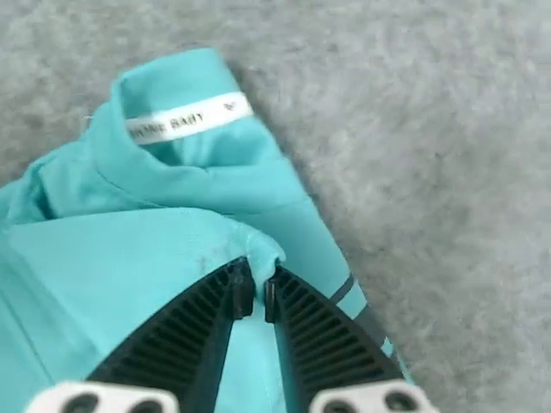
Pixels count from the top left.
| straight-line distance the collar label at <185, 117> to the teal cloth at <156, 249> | 54 millimeters |
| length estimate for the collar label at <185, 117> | 52 millimeters |
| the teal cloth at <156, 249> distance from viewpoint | 154 millimeters |
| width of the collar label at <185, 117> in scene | 12 millimeters |
